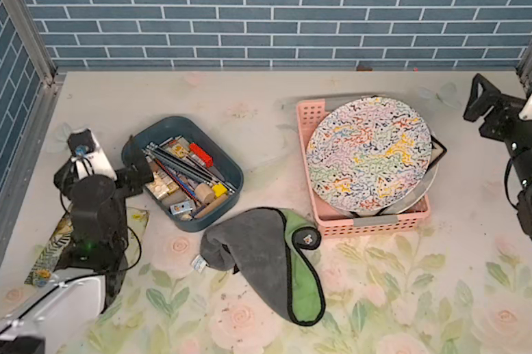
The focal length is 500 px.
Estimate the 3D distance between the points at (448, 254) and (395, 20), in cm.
52.7
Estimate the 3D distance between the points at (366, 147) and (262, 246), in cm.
28.4
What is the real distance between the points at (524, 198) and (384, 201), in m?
0.315
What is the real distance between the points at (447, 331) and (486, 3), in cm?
69.7
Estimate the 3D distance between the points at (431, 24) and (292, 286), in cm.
67.2
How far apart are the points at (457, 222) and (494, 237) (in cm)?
7.0
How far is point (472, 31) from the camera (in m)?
1.189
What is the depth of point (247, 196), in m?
1.007
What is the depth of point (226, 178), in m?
1.021
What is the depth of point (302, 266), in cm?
87.4
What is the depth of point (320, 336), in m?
0.837
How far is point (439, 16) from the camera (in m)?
1.140
